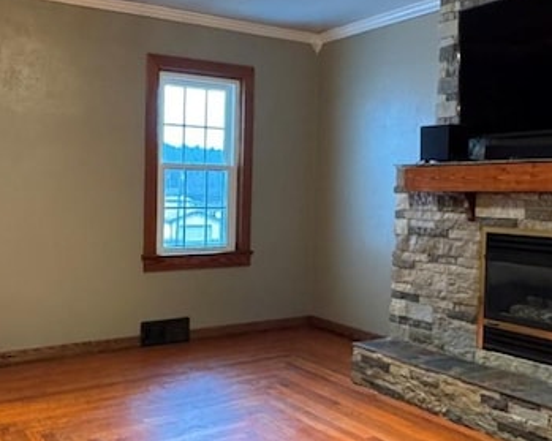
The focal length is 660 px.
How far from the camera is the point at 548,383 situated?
10.9ft

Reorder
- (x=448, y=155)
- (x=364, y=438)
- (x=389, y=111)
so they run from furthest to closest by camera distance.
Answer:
(x=389, y=111) → (x=448, y=155) → (x=364, y=438)

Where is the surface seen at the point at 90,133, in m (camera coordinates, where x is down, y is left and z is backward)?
(-0.58, 1.25, -4.36)

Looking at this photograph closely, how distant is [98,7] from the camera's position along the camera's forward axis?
170 inches

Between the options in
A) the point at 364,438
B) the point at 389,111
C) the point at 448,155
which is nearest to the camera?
the point at 364,438

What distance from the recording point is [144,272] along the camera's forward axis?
4.64 metres

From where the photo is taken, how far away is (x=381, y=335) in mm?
4842

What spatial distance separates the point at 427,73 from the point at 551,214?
1.44 m

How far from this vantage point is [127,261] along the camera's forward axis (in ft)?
15.0

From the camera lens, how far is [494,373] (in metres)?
3.46

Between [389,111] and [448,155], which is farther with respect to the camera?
[389,111]

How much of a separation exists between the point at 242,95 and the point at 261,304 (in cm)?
164

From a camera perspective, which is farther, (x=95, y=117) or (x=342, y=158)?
(x=342, y=158)

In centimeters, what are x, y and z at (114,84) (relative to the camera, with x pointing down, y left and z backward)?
(-93, 111, -445)

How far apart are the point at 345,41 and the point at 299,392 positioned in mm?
2756

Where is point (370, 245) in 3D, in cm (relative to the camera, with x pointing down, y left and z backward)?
(19, -70, -494)

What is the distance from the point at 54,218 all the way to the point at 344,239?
2.20m

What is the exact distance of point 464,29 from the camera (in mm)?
3896

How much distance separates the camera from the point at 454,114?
4112mm

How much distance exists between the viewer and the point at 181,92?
4.83 metres

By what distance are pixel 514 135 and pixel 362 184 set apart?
1475 mm

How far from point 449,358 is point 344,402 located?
665mm

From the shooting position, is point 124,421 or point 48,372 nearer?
point 124,421
